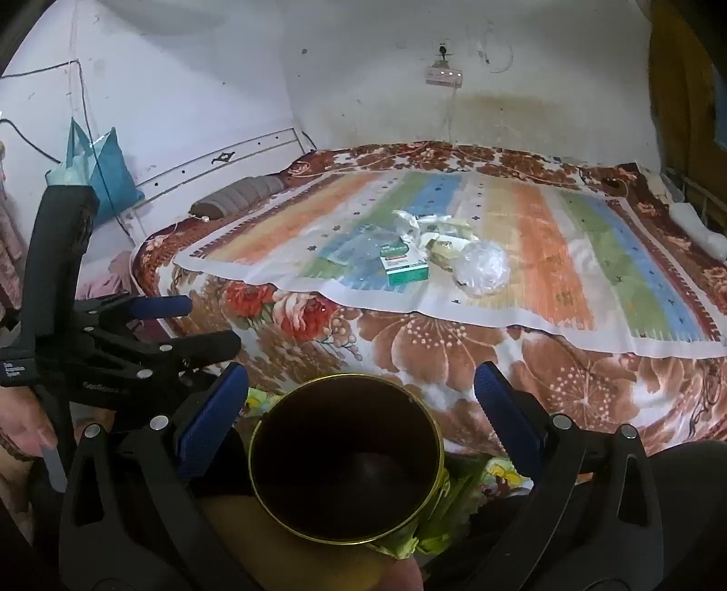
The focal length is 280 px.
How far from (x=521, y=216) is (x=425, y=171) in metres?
0.570

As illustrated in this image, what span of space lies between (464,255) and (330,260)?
0.261 meters

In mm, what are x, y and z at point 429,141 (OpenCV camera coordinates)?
(359, -770, 1297)

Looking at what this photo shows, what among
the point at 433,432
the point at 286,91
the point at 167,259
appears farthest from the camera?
the point at 286,91

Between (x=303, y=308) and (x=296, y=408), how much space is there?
16.2 centimetres

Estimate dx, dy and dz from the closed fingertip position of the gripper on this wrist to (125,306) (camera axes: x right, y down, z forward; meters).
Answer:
(-0.189, -0.021, 0.034)

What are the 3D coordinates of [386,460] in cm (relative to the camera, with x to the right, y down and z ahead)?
(5.1, 34.3, 47.6)

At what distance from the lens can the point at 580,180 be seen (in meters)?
0.847

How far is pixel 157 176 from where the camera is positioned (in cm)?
89.4

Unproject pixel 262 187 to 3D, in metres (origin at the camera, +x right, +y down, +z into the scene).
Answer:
(-0.418, -0.428, 1.087)

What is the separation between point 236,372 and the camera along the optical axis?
4.12 inches

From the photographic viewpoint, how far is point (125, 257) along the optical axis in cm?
77.4

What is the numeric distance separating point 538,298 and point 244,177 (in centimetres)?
138.2

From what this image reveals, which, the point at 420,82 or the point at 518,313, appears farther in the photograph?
the point at 420,82

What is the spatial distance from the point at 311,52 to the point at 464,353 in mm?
1785

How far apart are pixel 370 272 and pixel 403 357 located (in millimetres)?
184

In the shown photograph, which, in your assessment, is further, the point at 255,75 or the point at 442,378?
the point at 255,75

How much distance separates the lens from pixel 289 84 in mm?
1400

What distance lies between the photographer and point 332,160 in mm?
1401

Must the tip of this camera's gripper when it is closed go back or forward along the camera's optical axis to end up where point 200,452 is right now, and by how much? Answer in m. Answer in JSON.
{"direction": "back", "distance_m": 0.060}

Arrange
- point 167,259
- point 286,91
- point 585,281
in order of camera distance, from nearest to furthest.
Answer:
point 585,281 → point 167,259 → point 286,91

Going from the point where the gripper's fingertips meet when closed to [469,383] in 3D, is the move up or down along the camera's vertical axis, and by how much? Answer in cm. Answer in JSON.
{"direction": "down", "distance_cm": 8.9}

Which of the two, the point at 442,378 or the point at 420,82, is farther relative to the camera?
the point at 420,82

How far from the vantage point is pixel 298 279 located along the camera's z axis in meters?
0.507

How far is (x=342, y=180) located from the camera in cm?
112.4

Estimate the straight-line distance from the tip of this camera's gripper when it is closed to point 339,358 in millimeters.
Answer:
304

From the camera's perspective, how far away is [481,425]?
341mm
